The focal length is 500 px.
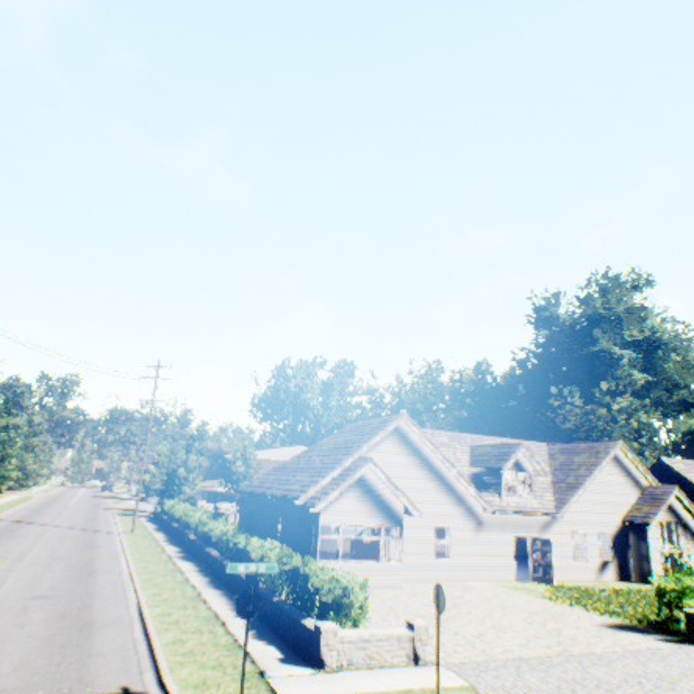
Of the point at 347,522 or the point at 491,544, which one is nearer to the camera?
the point at 347,522

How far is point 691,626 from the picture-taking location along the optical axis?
17148mm

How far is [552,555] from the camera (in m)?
26.6

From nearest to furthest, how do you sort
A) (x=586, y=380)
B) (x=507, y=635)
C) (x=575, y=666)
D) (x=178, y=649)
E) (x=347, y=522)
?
(x=178, y=649)
(x=575, y=666)
(x=507, y=635)
(x=347, y=522)
(x=586, y=380)

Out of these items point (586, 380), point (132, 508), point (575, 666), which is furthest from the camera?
point (586, 380)

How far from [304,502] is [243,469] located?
2919 centimetres

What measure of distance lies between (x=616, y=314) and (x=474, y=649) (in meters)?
68.6

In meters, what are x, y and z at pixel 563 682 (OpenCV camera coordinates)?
(4.95, 7.79, 12.25)

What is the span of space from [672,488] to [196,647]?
29.1 metres

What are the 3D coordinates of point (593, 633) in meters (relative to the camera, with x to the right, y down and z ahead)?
(7.95, 9.39, 17.29)

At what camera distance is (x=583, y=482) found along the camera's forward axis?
2945 centimetres

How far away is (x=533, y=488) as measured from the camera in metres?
30.0

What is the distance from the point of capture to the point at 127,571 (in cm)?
2111

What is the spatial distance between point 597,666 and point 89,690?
1230 cm

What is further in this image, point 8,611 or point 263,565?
point 8,611

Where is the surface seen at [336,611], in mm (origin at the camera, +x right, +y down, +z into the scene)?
(-319, 6697, 12834)

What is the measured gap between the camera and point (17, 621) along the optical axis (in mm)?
13158

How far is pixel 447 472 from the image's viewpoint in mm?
26175

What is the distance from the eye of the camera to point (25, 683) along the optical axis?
950 cm

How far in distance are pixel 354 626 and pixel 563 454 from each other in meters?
24.2

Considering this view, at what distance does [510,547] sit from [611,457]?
961 centimetres

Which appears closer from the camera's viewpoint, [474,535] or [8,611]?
[8,611]

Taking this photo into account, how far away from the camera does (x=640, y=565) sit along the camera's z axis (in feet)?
97.9
